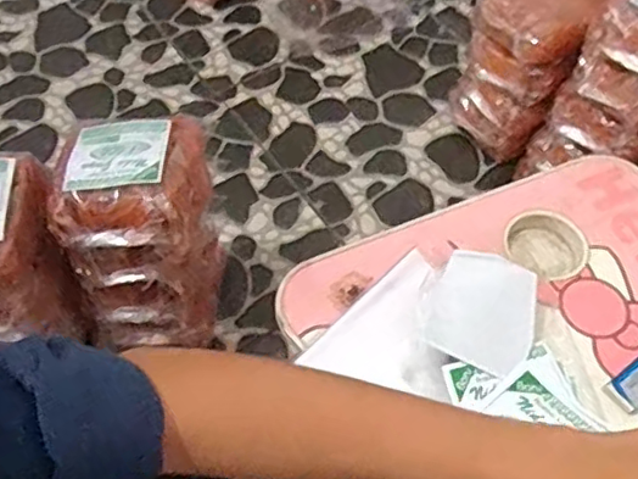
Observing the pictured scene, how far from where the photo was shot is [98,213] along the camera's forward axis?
60.7 cm

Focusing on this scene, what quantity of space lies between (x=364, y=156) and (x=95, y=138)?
0.460 meters

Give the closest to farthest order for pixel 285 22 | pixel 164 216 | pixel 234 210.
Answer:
pixel 164 216 → pixel 234 210 → pixel 285 22

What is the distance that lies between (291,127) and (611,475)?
79.6 cm

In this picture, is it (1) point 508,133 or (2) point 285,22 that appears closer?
(1) point 508,133

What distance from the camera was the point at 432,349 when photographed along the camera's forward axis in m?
0.558

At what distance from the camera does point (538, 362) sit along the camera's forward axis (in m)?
0.569

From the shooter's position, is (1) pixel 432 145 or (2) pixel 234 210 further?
(1) pixel 432 145

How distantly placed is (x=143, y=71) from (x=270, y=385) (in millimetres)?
871

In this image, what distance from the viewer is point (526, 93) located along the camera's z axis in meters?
0.914

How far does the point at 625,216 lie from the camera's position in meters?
0.673

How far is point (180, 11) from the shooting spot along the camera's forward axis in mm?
1164

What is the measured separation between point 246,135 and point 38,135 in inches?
12.15

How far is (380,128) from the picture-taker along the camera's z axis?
1.042 m

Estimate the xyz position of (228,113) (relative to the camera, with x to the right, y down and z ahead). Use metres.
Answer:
(-0.137, -0.189, 1.043)

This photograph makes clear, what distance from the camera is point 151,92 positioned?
106.2 centimetres

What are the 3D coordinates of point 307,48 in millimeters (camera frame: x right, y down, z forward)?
(-20, -308, 1127)

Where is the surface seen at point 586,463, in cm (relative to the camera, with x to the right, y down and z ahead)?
(12.2, 10.3, 31.9)

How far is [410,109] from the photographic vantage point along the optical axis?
42.41 inches

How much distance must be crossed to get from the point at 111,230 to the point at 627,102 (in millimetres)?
596

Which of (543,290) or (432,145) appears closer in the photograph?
(543,290)

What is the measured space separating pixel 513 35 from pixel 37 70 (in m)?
0.698

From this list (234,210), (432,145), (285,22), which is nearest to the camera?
(234,210)
